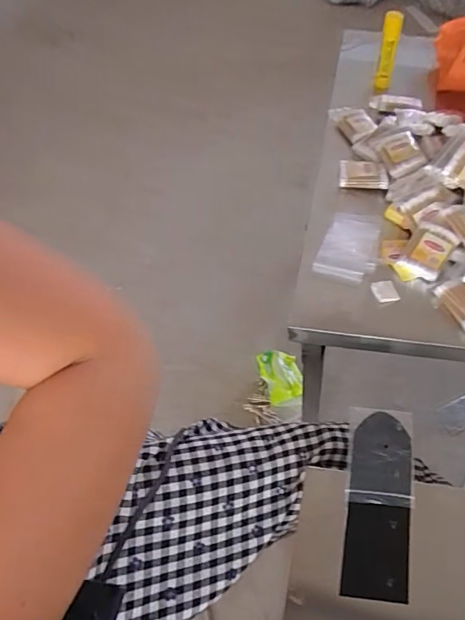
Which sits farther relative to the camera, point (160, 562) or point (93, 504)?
point (160, 562)

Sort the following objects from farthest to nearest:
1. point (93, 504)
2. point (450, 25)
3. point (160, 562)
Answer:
1. point (450, 25)
2. point (160, 562)
3. point (93, 504)

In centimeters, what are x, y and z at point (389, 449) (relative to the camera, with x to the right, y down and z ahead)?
(16.1, 14.4, 43.6)

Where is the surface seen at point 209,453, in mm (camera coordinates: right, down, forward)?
(-20, 146, 454)

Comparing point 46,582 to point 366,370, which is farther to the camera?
point 366,370

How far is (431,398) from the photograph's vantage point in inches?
39.32

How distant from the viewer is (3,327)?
0.223 meters

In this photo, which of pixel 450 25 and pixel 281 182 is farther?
pixel 281 182

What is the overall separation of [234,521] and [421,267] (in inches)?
15.58

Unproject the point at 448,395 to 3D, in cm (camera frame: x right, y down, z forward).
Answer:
(50.9, 20.4, 98.7)

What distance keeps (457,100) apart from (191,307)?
74.1 cm

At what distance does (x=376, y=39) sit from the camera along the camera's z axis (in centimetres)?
102.1

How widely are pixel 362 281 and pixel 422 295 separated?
8.3 centimetres

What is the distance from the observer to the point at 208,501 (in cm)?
42.9

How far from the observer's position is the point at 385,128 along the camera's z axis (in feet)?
2.516

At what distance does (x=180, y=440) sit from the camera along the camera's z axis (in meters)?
0.468

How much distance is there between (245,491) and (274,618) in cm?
47.4

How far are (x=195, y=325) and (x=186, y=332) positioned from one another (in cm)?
3.3

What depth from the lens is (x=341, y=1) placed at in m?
2.400

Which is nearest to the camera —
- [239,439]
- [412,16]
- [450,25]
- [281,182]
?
[239,439]

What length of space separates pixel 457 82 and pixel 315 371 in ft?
2.042

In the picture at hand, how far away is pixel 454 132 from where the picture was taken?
69.8 cm

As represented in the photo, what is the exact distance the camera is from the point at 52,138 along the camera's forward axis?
1932 millimetres
